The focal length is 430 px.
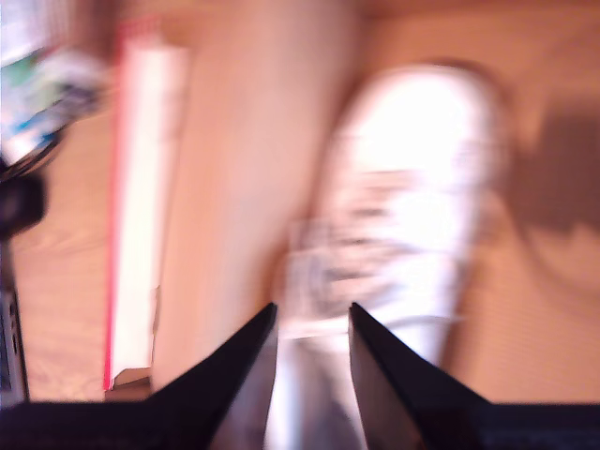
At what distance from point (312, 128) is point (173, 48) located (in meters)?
0.185

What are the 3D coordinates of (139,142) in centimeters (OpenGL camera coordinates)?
(-14.7, 7.3, -38.0)

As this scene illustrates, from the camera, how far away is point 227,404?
3.11 inches

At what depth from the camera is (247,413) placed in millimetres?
93

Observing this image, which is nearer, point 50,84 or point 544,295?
point 544,295

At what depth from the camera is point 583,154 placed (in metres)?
0.229

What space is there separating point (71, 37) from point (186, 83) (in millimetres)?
136

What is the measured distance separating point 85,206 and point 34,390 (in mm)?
272

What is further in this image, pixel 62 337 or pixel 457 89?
pixel 62 337

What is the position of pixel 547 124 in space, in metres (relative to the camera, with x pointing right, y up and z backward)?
(0.134, 0.056, -0.238)

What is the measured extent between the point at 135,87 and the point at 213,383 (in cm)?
35.0

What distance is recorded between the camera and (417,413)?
0.074m

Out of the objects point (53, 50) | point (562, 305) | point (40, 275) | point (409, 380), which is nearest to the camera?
point (409, 380)

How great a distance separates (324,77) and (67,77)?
31.6 centimetres

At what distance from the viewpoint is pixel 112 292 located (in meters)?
0.397

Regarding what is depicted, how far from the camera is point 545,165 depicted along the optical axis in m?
0.239

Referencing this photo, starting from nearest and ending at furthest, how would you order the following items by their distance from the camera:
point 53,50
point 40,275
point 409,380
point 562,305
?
point 409,380 → point 562,305 → point 53,50 → point 40,275

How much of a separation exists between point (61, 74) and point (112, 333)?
10.57 inches

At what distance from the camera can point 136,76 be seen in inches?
14.61

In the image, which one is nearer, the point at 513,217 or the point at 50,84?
the point at 513,217

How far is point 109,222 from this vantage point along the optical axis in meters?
0.468

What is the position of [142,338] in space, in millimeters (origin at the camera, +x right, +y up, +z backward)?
(-156, -109, -408)

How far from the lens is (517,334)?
0.809 feet
